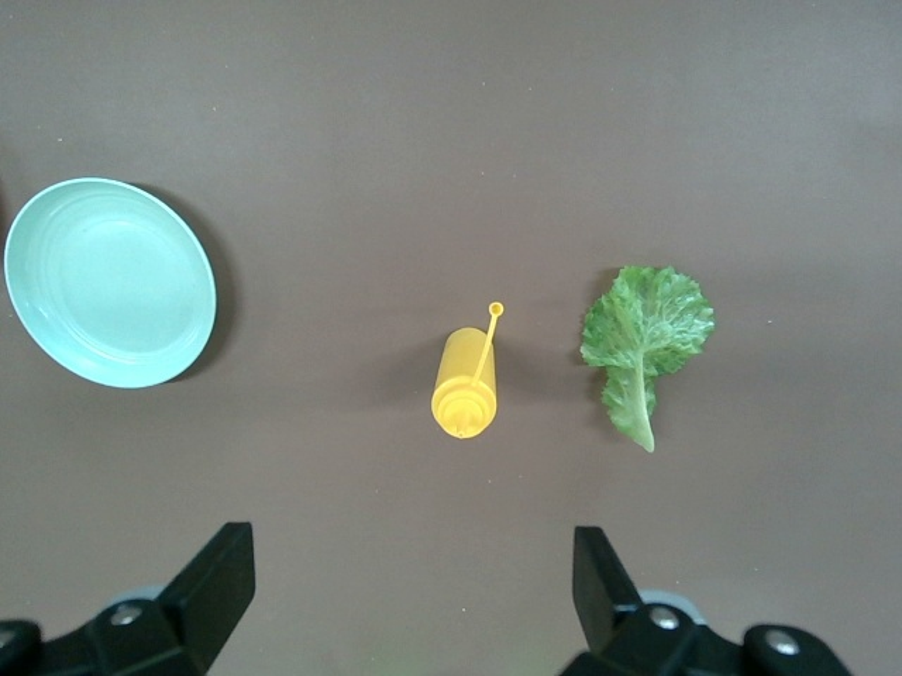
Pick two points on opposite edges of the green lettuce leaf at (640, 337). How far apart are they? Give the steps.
Actual span ≈ 14.3 cm
Edges: (606, 407), (674, 270)
Apparent span = √((674 − 606)² + (407 − 270)²) = 153 px
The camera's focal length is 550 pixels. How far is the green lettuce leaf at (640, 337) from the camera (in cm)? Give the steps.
Distance = focal length × actual span / apparent span = 550 × 14.3 / 153 = 51.4 cm
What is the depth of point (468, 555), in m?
0.605
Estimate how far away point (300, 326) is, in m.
0.535
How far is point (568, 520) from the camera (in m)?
0.587
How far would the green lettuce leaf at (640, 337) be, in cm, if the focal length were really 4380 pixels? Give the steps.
Distance = focal length × actual span / apparent span = 4380 × 14.3 / 153 = 409.4 cm
